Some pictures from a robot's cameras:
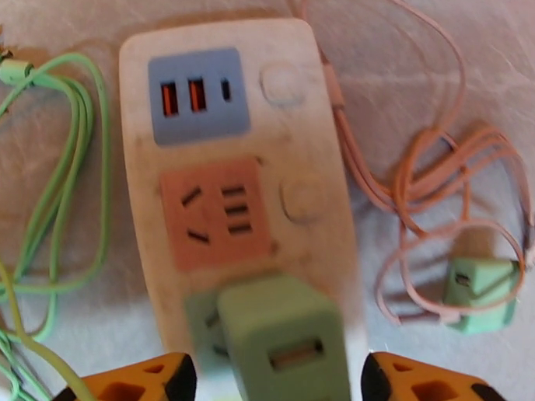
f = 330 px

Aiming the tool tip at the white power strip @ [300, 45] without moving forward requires 0.9 cm right and 8.4 cm up.
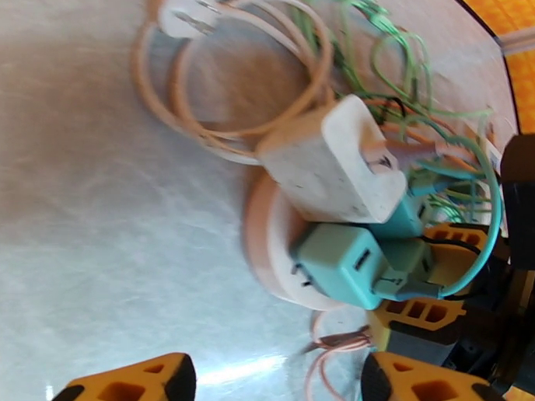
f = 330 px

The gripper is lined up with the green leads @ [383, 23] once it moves 10.9 cm right and 11.4 cm up.
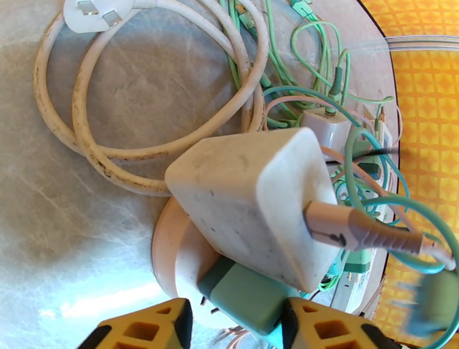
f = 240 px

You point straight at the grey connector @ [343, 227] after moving 2.8 cm right and 4.7 cm up.
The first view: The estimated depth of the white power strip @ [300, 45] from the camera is 11.6 cm.
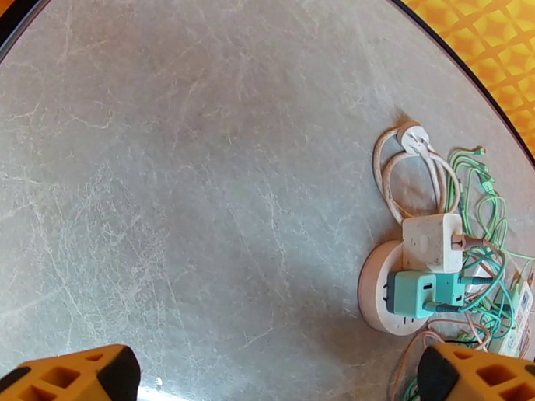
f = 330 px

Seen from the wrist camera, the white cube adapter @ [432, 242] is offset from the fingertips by 14.3 cm right.
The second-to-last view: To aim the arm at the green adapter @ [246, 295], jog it 0.4 cm right and 0.3 cm up.
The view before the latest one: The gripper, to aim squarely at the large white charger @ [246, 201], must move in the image up.
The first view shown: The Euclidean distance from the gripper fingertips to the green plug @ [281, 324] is 3.3 cm.
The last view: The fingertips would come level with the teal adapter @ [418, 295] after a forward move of 13.2 cm.
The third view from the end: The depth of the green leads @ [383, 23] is 27.4 cm.
